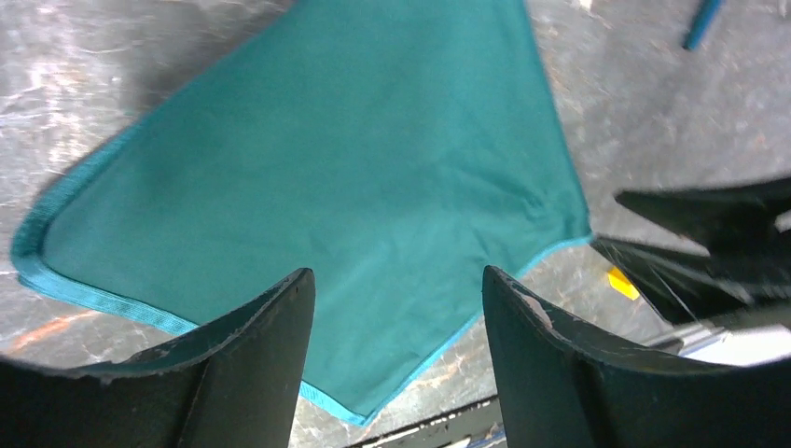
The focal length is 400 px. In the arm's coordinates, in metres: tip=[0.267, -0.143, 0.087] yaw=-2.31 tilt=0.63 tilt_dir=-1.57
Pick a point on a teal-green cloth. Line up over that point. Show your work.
Teal-green cloth: pixel (317, 158)
Going straight down, the gripper lands at: (328, 203)
Offset right in the image: about -0.004 m
Offset up in the image: about 0.025 m
Image right, in the arm's axes = (cos(yaw), sin(yaw)) = (cos(-2.31), sin(-2.31)) = (-0.674, -0.739)
Image up, in the arm's axes = (-sin(yaw), cos(yaw)) = (0.739, -0.674)
Move = offset right * image right + offset up * image up = -0.004 * (-0.674, -0.739) + 0.025 * (0.739, -0.674) = (0.021, -0.014) m
Goal = tip + move = (0.267, -0.143) + (0.021, -0.014) = (0.288, -0.157) m
Length of the move = sqrt(0.021^2 + (-0.014)^2) = 0.025 m
Lined up before the move (within 0.02 m)? 0.025 >= 0.02, so no
